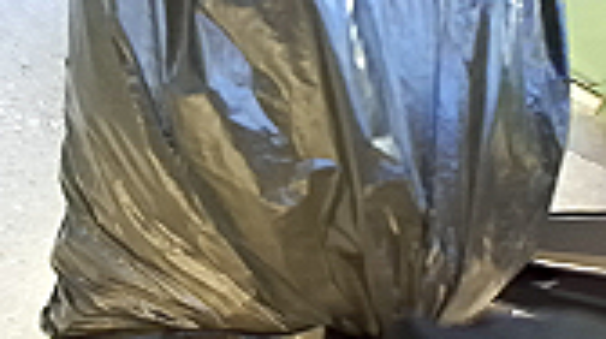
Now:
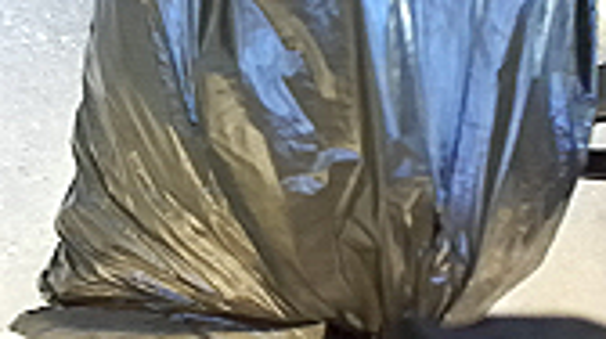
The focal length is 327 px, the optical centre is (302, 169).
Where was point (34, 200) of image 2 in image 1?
[8, 285]
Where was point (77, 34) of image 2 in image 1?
hidden
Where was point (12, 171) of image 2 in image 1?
out of view
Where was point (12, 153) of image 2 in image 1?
out of view
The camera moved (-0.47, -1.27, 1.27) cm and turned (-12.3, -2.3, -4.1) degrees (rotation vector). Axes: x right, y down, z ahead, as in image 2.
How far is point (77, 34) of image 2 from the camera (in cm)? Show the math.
In image 1: hidden, so can't triangulate
Depth by eye ≈ 42.8 cm
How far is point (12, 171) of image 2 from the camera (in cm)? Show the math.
In image 1: out of view, so can't triangulate
Depth by eye ≈ 43.0 cm
